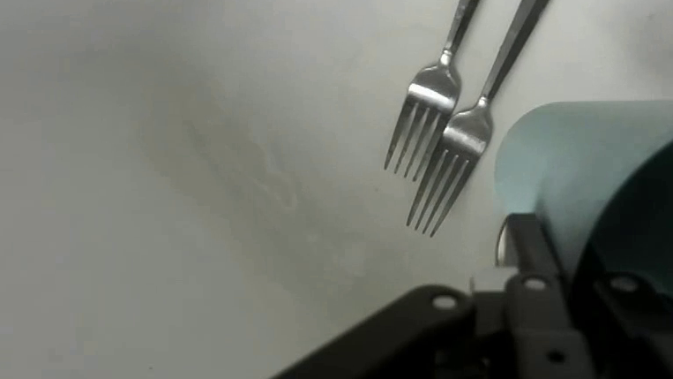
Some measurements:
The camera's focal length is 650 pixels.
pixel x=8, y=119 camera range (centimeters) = 32.8
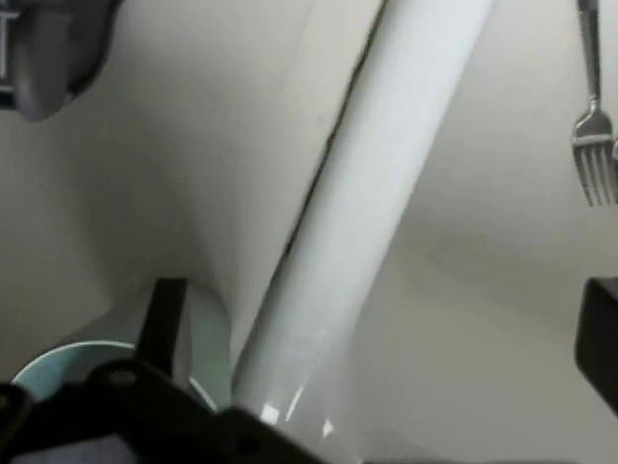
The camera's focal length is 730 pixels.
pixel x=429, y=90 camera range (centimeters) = 34.7
